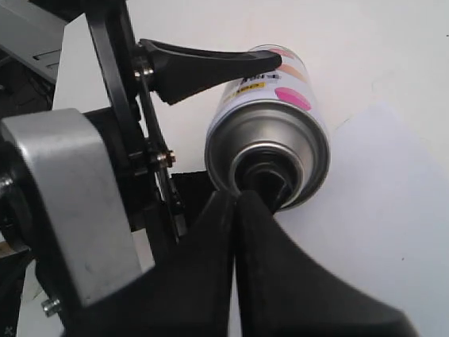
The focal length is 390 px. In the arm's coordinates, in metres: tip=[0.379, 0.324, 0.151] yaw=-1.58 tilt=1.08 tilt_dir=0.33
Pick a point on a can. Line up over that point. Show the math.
Can: at (267, 141)
Going straight down, the gripper lands at: (371, 330)
Error right in the picture ~ 0.003 m
Error up in the picture ~ 0.051 m
Picture right, in the arm's axes = (cos(yaw), sin(yaw)) = (cos(-1.58), sin(-1.58)) = (-0.009, -1.000)
Picture up, in the arm's axes = (-sin(yaw), cos(yaw)) = (1.000, -0.009)
Move = error right * picture right + error up * picture up = 0.003 * (-0.009, -1.000) + 0.051 * (1.000, -0.009) = (0.051, -0.003) m
New position = tip + move = (0.379, 0.324) + (0.051, -0.003) = (0.430, 0.321) m
Length of the move = sqrt(0.051**2 + (-0.003)**2) = 0.051 m
Lined up to begin with (within 0.02 m)? 0.051 >= 0.02, so no
